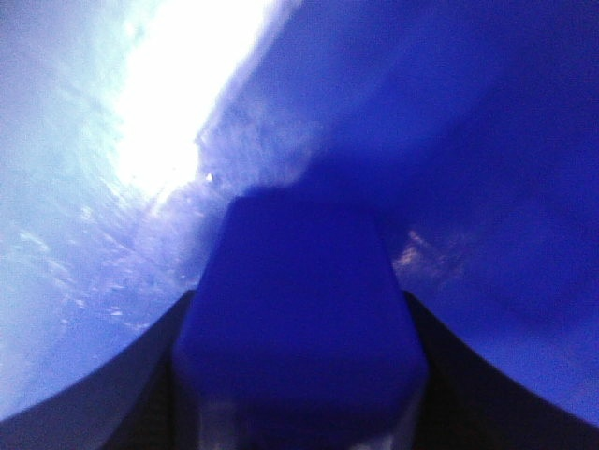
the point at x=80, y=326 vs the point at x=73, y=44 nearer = point at x=73, y=44
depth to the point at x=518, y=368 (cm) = 15.0
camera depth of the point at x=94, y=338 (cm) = 15.6
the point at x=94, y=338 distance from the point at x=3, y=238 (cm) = 4.3
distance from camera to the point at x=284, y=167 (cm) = 14.1
